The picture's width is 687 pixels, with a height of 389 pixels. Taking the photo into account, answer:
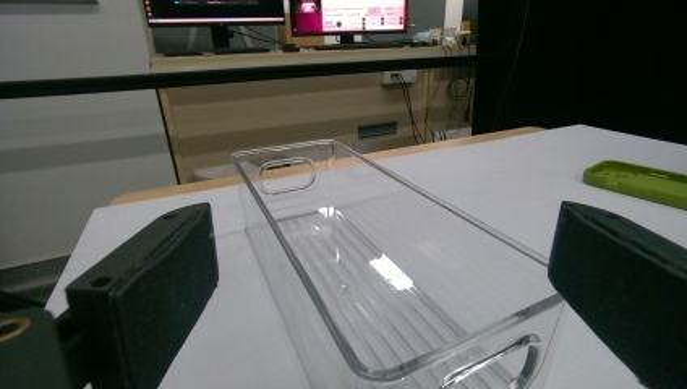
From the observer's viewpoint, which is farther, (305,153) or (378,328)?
(305,153)

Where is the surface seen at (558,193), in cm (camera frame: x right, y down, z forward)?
(24.0, -0.1, 39.2)

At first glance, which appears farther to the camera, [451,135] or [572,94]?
[451,135]

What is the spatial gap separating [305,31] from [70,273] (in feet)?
5.675

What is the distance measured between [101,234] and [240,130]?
3.809ft

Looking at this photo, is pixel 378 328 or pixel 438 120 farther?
pixel 438 120

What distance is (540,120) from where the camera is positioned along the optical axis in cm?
150.9

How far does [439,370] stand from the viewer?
11.0 cm

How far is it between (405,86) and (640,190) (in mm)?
1398

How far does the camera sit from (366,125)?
1667mm

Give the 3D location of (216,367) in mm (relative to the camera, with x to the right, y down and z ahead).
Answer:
(-73, 98, 198)

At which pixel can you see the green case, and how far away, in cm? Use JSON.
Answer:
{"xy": [640, 180], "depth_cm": 40.6}

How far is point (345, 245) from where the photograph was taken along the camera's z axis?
0.304m

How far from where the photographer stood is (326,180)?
0.348 metres

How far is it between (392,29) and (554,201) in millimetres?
1714

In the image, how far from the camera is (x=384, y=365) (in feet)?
0.632

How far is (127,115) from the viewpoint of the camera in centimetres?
122.6

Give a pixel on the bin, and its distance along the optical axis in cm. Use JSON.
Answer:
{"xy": [341, 250], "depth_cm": 29.7}

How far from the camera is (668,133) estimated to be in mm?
1072
